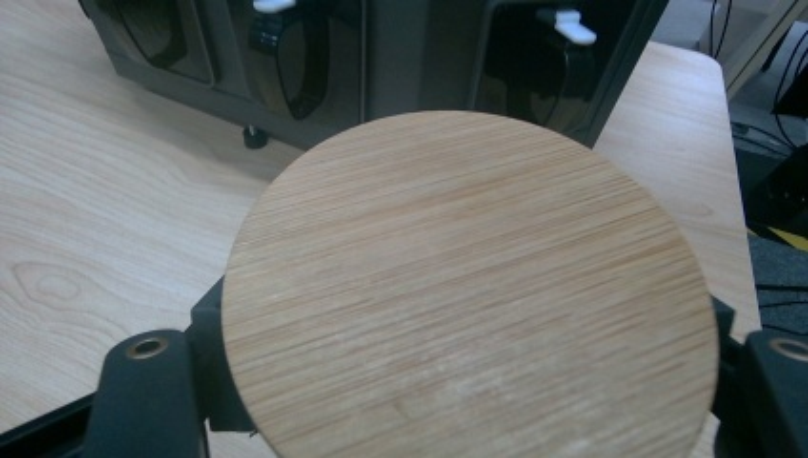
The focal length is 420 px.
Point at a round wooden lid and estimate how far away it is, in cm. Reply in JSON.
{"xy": [467, 287], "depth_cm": 6.5}
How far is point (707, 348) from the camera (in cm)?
6.1
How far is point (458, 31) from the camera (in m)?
0.179
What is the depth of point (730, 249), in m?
0.252
